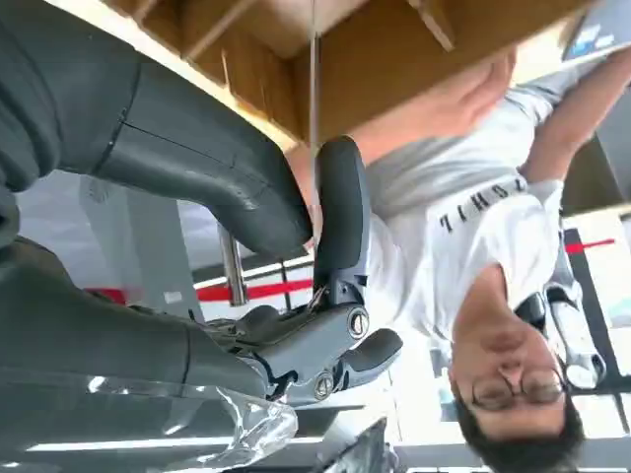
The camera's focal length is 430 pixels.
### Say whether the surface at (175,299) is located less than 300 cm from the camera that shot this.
yes

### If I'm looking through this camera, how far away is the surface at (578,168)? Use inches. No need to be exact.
approx. 90 in

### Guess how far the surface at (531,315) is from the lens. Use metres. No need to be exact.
approx. 1.56 m

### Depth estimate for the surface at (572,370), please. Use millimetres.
approx. 1468 mm

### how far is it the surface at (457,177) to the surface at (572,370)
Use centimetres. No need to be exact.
approx. 110 cm

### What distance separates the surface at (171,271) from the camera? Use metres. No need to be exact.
approx. 1.29 m

